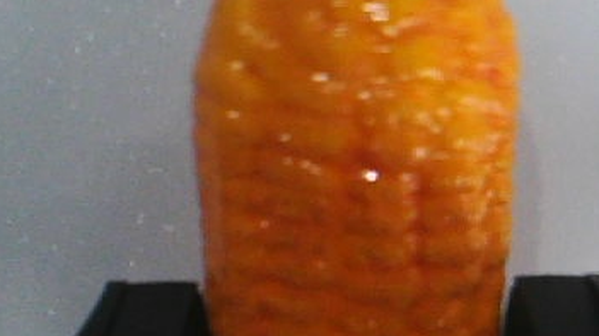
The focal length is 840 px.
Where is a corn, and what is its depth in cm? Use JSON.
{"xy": [357, 188], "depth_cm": 9.9}
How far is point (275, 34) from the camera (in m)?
0.102
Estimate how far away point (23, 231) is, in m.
0.144
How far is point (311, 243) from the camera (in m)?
0.100
